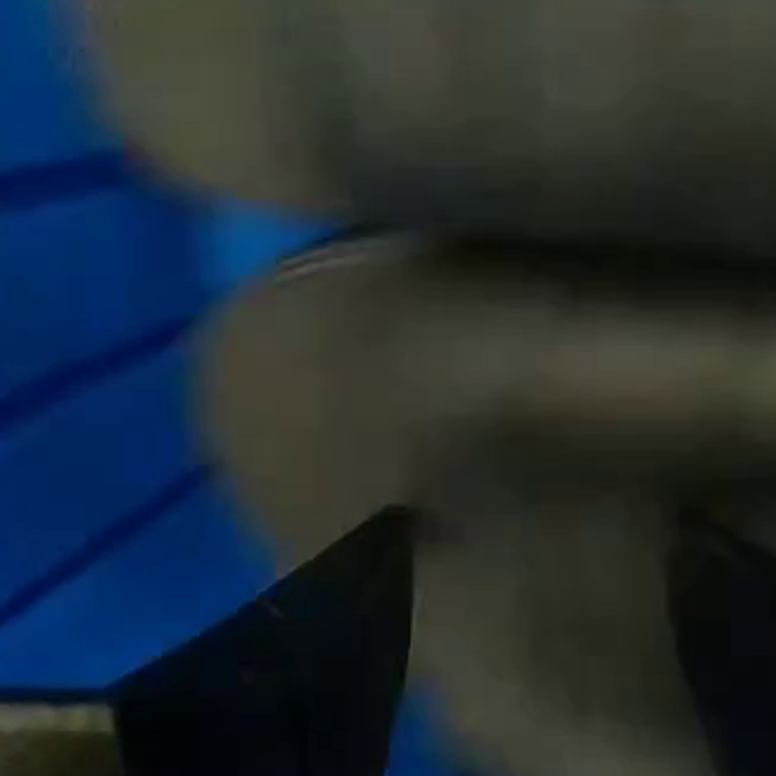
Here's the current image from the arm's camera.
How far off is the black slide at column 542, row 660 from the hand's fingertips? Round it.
Roughly 3 centimeters
